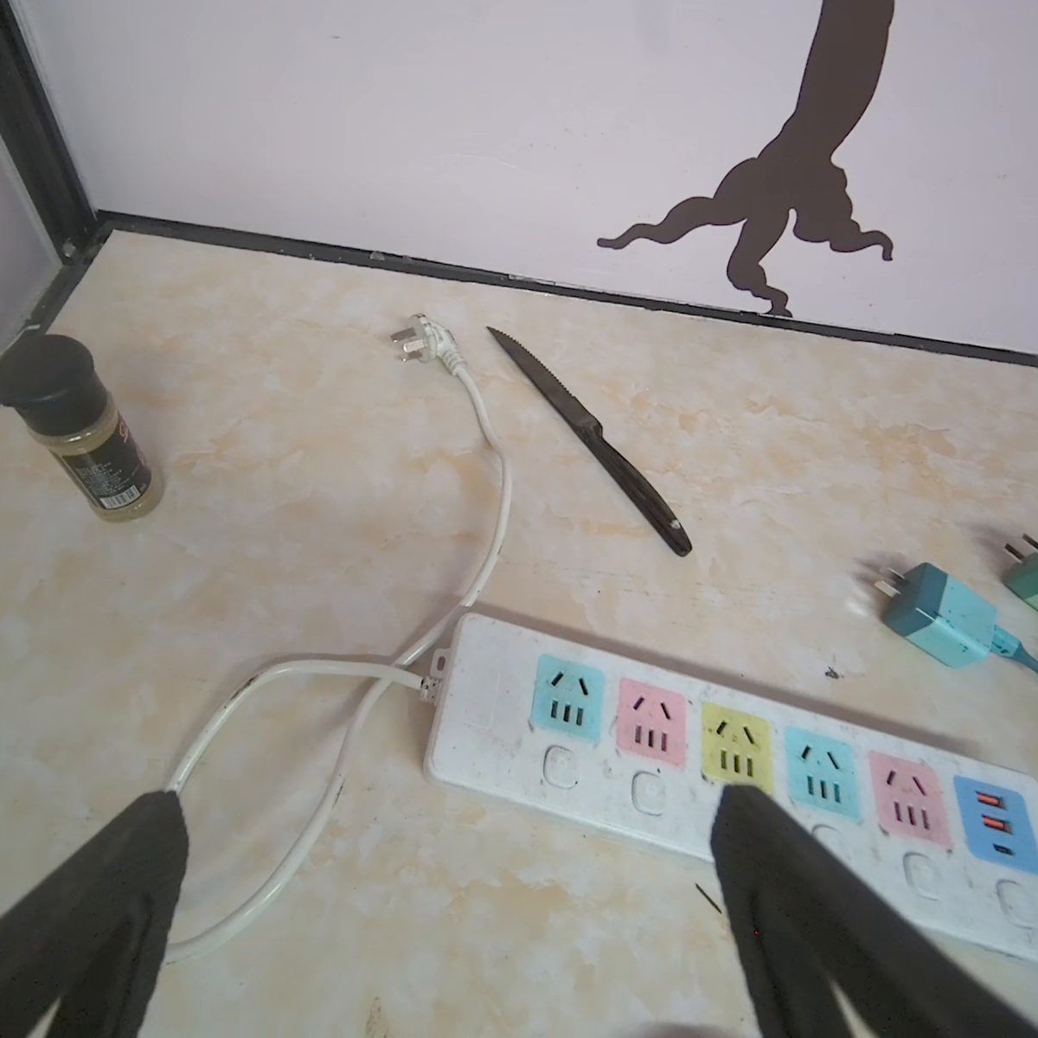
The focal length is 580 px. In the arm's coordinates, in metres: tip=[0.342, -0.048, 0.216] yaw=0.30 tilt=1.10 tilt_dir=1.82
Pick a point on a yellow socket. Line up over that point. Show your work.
Yellow socket: at (736, 750)
Going straight down, the gripper lands at: (399, 902)
Gap right in the image ~ 0.161 m
Gap up in the image ~ 0.057 m
Image right, in the arm's axes = (cos(yaw), sin(yaw)) = (cos(0.30), sin(0.30)) = (0.955, 0.296)
Image up, in the arm's axes = (-sin(yaw), cos(yaw)) = (-0.296, 0.955)
Move = gap right * image right + gap up * image up = 0.161 * (0.955, 0.296) + 0.057 * (-0.296, 0.955) = (0.137, 0.102) m
New position = tip + move = (0.342, -0.048) + (0.137, 0.102) = (0.479, 0.054) m
Length of the move = sqrt(0.137**2 + 0.102**2) = 0.171 m
Lined up already (within 0.02 m)? 0.171 >= 0.02, so no
